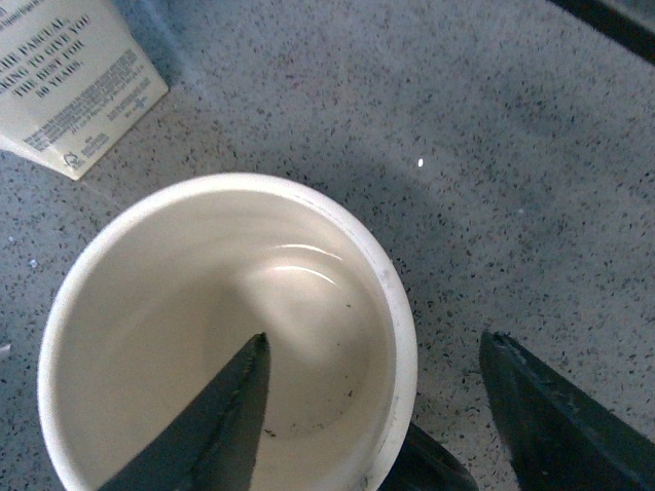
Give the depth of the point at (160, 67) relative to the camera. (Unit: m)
0.228 m
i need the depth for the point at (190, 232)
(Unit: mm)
124 mm
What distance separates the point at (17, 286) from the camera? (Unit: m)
0.203 m
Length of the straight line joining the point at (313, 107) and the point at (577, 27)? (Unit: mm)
142 mm
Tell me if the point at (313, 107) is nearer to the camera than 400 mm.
Yes
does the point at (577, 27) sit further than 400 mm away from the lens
No
